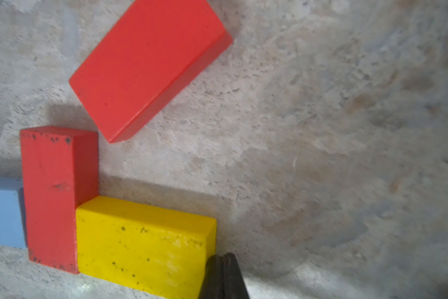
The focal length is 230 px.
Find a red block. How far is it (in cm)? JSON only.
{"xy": [59, 151], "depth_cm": 10.0}
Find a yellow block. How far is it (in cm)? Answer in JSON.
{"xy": [145, 247], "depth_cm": 9.3}
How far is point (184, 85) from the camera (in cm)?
9.2
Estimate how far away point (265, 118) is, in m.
0.090
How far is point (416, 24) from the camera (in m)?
0.074
